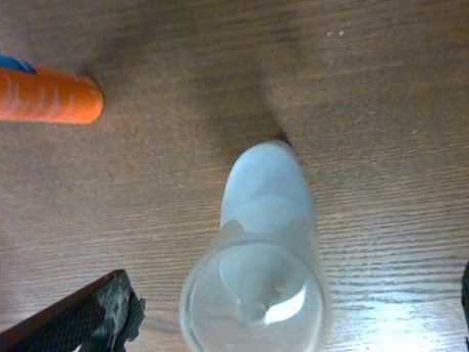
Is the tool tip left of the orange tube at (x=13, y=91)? no
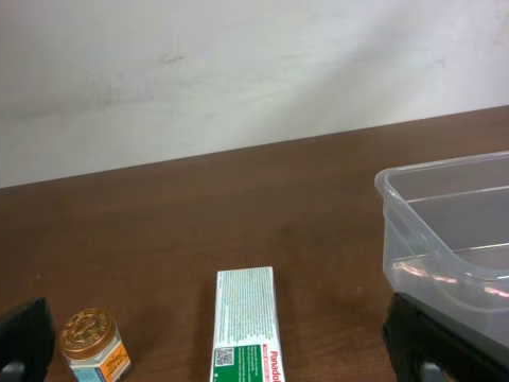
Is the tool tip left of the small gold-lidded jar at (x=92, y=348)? no
